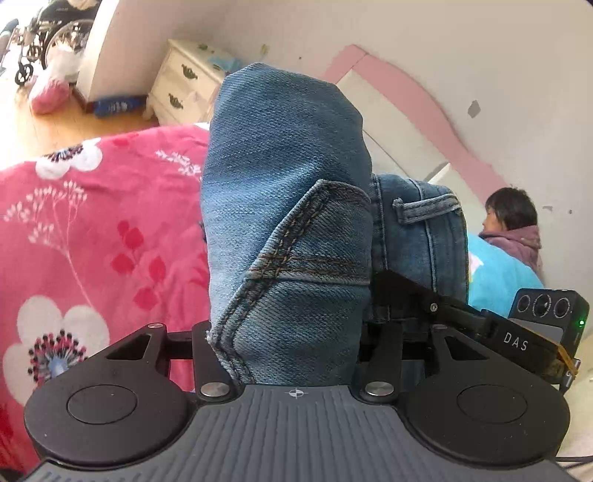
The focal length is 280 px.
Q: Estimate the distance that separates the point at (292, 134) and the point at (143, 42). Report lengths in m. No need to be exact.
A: 1.59 meters
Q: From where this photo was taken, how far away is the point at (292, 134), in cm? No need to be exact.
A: 9 centimeters
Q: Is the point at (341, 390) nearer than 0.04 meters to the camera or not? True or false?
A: false
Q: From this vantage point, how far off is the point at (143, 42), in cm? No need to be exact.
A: 100 centimeters
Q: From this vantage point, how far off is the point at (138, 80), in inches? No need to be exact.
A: 47 inches
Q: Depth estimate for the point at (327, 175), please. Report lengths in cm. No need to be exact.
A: 9 centimeters
